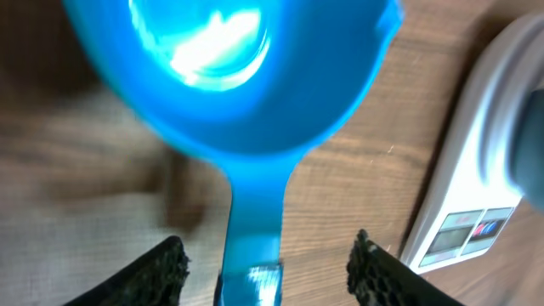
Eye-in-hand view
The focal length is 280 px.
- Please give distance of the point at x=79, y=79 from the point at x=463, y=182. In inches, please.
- 9.5 inches
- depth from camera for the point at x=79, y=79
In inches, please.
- 3.5 inches
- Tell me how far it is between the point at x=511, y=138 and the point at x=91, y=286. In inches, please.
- 10.0 inches
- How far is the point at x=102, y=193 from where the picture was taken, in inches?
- 4.1 inches
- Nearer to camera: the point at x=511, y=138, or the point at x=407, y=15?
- the point at x=407, y=15
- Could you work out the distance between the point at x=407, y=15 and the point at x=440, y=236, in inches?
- 6.7 inches
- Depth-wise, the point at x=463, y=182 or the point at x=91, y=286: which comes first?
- the point at x=91, y=286
